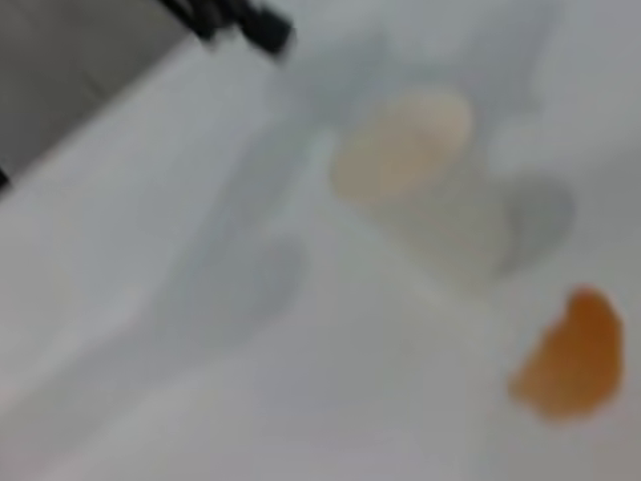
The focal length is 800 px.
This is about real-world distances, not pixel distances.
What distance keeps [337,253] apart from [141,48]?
52.32 inches

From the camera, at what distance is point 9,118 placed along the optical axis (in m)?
1.674

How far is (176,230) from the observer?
23.41 inches

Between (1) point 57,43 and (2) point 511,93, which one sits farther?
(1) point 57,43

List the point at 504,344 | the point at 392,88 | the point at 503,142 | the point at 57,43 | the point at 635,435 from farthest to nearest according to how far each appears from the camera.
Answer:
1. the point at 57,43
2. the point at 392,88
3. the point at 503,142
4. the point at 504,344
5. the point at 635,435

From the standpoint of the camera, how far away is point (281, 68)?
0.693 m

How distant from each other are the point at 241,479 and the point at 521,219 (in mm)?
195

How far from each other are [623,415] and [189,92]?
54.1cm

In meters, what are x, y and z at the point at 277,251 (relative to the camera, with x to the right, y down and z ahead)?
(-0.027, 0.007, 0.512)

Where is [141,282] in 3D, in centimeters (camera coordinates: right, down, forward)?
(-12.5, 2.9, 56.8)

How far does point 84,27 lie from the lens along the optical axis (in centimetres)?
163.1

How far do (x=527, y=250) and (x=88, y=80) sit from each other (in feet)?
4.757

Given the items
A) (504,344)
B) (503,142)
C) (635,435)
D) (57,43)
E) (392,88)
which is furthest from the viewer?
(57,43)

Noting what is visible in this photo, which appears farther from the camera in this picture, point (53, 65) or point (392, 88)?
point (53, 65)

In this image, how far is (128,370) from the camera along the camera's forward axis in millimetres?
504

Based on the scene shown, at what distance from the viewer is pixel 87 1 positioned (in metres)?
1.609

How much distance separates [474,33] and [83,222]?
1.145ft

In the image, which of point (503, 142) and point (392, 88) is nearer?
point (503, 142)

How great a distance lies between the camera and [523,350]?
0.361 metres

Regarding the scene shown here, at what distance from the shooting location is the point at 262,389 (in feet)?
1.410

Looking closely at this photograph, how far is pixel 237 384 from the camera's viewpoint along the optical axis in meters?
0.444

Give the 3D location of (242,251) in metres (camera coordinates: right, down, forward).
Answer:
(-0.051, 0.007, 0.532)

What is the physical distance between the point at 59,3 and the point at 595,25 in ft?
4.319
